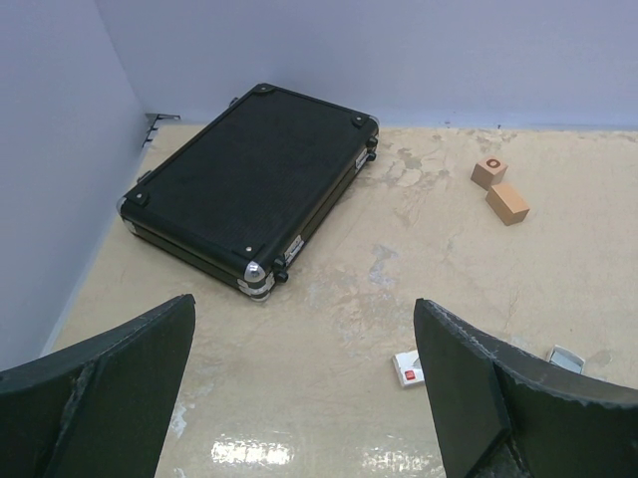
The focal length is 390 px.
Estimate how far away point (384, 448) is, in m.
0.34
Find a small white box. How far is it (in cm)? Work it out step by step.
Pixel: (406, 362)
Edge pixels: (404, 353), (413, 385)
Apparent size = √((413 − 404)² + (385 − 353)²) = 33 px
True size ≈ 3.0 cm
Depth = focal length × true size ÷ apparent size = 390 × 3.0 ÷ 33 = 35.5 cm
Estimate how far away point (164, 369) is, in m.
0.12
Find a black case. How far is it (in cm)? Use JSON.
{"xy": [235, 203], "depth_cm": 43.5}
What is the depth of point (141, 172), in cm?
56.8
